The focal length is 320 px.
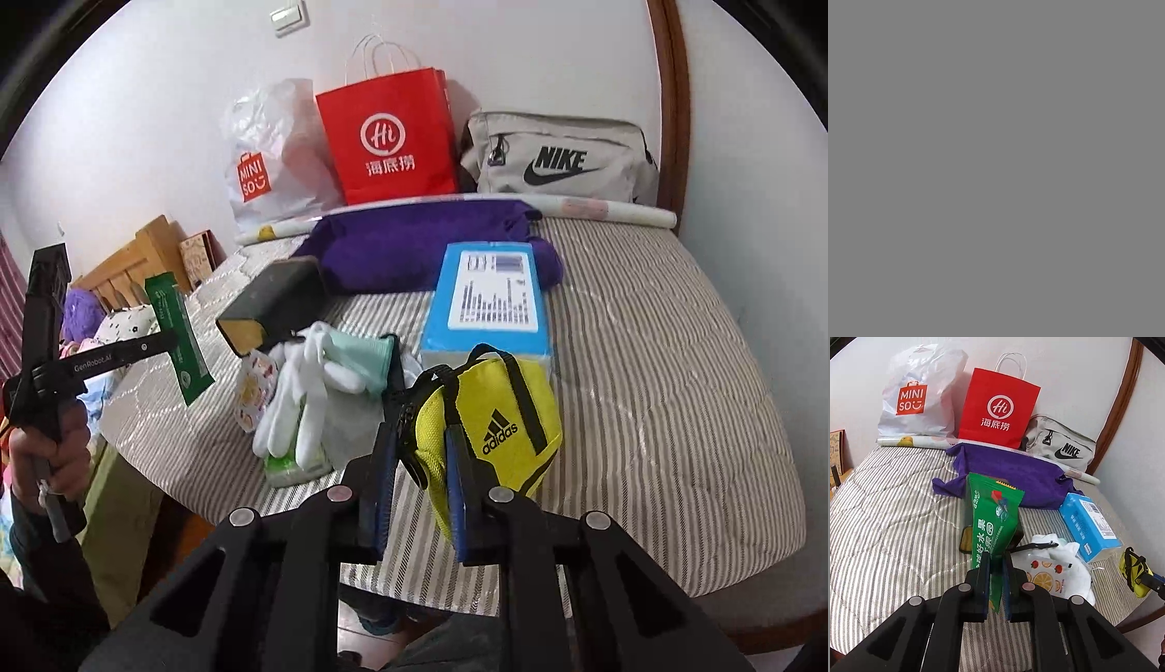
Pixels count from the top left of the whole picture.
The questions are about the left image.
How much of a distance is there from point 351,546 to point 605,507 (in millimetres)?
183

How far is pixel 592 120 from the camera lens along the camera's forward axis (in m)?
0.390

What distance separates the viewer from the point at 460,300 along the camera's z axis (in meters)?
0.242

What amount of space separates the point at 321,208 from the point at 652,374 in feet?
2.046

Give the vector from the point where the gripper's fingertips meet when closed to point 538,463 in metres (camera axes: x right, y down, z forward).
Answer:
(0.059, 0.021, 0.018)

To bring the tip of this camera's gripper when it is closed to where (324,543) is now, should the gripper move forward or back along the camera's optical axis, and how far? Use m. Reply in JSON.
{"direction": "back", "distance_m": 0.069}

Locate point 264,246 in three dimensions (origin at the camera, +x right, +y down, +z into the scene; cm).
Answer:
(-33.0, -22.2, 59.1)

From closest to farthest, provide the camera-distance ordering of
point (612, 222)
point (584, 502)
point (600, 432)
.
point (584, 502), point (600, 432), point (612, 222)

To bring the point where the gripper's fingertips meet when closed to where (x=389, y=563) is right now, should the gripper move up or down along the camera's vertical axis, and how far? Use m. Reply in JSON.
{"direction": "down", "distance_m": 0.098}

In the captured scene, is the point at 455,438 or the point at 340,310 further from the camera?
the point at 340,310

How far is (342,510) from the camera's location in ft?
0.240

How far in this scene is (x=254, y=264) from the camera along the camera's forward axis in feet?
1.761

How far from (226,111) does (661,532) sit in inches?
36.42

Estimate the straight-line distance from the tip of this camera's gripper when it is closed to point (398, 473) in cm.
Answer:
10.2

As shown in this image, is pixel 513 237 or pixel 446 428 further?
pixel 513 237

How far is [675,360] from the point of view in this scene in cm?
23.5

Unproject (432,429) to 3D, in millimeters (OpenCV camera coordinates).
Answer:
(5, 29, 117)

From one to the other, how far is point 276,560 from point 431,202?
52.1 centimetres

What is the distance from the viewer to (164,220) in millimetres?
745

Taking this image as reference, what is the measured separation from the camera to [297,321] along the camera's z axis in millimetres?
323

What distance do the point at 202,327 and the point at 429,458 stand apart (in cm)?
46.4

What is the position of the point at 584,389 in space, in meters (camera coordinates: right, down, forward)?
(0.135, 0.032, 0.236)

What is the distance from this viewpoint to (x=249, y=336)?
0.972 ft

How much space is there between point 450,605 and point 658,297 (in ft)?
1.230

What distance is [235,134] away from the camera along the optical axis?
46.5 cm

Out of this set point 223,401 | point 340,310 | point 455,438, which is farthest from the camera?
point 340,310

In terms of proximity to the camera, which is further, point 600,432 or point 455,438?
point 600,432
